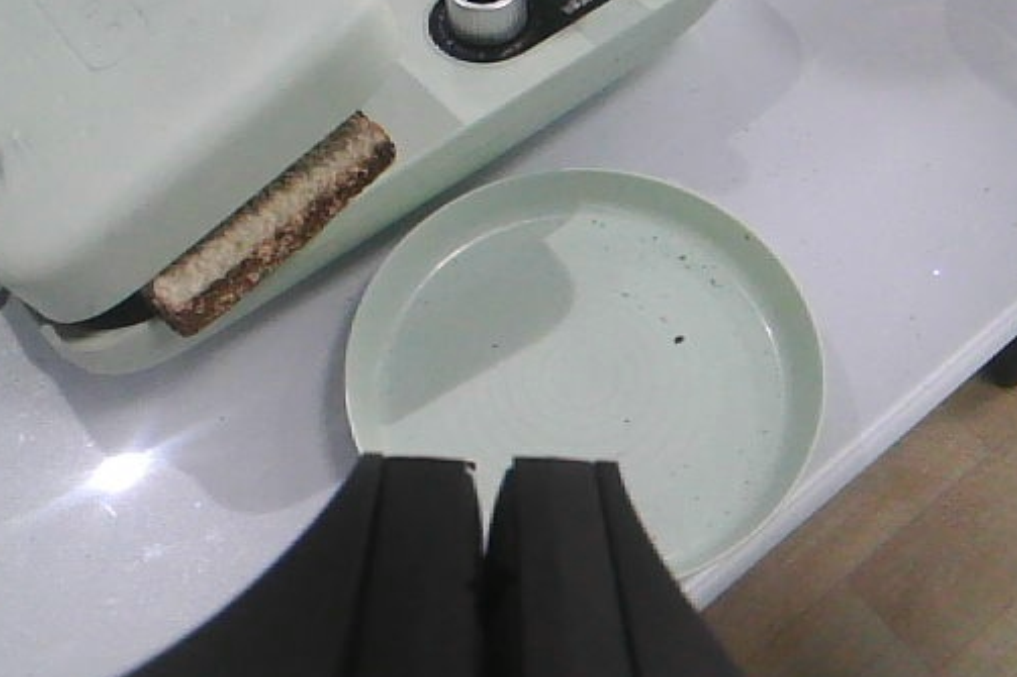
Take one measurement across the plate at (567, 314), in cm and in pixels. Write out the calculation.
True span ~ 18.2 cm
Edges: (377, 276), (816, 430)
Apparent span = sqrt((816 - 377)**2 + (430 - 276)**2) = 465 px
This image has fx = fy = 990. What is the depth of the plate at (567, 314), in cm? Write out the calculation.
Distance from the camera = focal length * true span / apparent span = 990 * 18.2 / 465 = 38.7 cm
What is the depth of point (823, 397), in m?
0.370
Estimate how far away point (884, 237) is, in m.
0.428
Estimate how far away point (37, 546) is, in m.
0.382
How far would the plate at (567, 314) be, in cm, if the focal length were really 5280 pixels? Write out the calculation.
Distance from the camera = focal length * true span / apparent span = 5280 * 18.2 / 465 = 206.7 cm
